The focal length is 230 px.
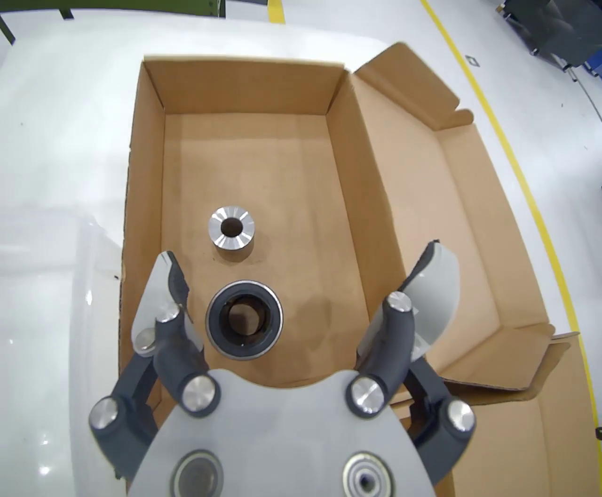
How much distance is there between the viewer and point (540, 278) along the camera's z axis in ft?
3.286

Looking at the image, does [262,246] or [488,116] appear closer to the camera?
[262,246]

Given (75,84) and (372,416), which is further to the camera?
(75,84)

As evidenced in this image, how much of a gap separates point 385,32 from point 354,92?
66.59 inches

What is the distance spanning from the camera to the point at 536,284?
26.9 cm

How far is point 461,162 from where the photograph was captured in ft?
1.068

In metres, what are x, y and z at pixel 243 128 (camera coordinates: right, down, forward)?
(-0.064, -0.136, 0.267)

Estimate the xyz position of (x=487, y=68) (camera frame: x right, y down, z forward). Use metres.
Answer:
(1.374, -1.247, 1.461)

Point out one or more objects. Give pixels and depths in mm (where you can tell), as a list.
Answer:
- silver bushing [232, 231]: 193 mm
- dark ring bearing [245, 325]

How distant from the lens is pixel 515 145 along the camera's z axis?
1255 mm

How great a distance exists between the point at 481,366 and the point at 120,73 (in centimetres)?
50.3

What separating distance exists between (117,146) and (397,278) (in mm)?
321

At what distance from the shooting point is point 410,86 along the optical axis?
10.39 inches

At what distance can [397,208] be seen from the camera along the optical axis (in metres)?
0.198

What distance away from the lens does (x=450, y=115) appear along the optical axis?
1.032ft

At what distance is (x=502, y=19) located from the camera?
6.067ft

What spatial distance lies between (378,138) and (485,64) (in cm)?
213.9

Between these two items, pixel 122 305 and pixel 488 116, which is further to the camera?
pixel 488 116
